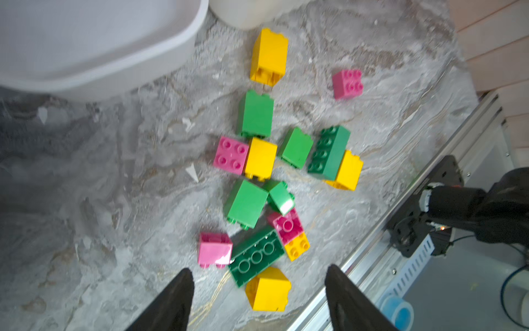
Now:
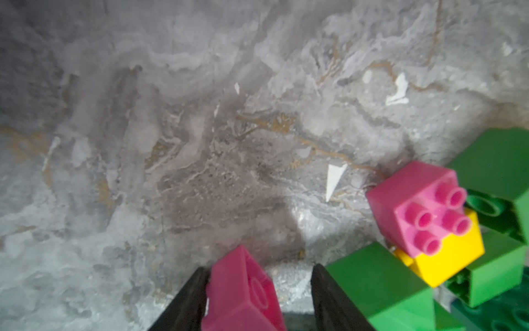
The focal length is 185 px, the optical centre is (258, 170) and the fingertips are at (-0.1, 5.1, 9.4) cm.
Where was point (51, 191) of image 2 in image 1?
[86, 265]
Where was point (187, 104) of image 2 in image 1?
[112, 195]
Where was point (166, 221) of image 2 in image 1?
[138, 242]
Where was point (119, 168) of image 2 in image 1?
[105, 236]
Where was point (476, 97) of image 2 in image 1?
[222, 98]
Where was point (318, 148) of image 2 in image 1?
[175, 167]
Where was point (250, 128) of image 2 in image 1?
[142, 183]
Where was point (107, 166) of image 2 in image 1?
[100, 239]
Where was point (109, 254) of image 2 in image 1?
[126, 273]
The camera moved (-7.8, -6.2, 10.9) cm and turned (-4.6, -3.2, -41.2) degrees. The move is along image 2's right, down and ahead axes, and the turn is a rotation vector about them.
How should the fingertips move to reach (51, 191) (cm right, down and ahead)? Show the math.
In image 1: (86, 265)
Lens distortion: small, but non-square pixels can throw off triangulation
Estimated depth: about 7.5 cm
Right of the camera = (x - centre x) * depth / focal length = (51 - 258) * 7.5 / 185 = -8.4 cm
Down from the camera = (y - centre y) * depth / focal length = (191 - 170) * 7.5 / 185 = 0.9 cm
Offset = (right, down, depth) - fingertips = (-8.4, 0.9, 7.5) - (-0.1, 5.1, 9.4) = (-8.3, -4.2, -1.9) cm
If I closed now, would that point be between the fingertips? no
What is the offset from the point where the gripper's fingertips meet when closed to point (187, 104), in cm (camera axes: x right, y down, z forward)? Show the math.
In image 1: (112, 195)
Lens distortion: small
Corrected for the turn = (112, 195) rotated by (4.6, 3.2, 41.2) degrees = (149, 85)
Disparity in x = 149 - 187 = -38 px
Pixels from centre = 149 - 258 = -109 px
Depth = (focal length * move right - pixels from centre * move ahead) / disparity = (185 * (-7.8) - (-109) * 10.9) / (-38) = (-1443 - (-1188.1)) / (-38) = -254.9 / (-38) = 6.7 cm
Right of the camera: about -2.5 cm
Down from the camera: about -2.2 cm
Offset = (right, down, depth) - fingertips = (-2.5, -2.2, 6.7) - (-0.1, 5.1, 9.4) = (-2.4, -7.3, -2.7) cm
If I closed now, would that point be between the fingertips? no
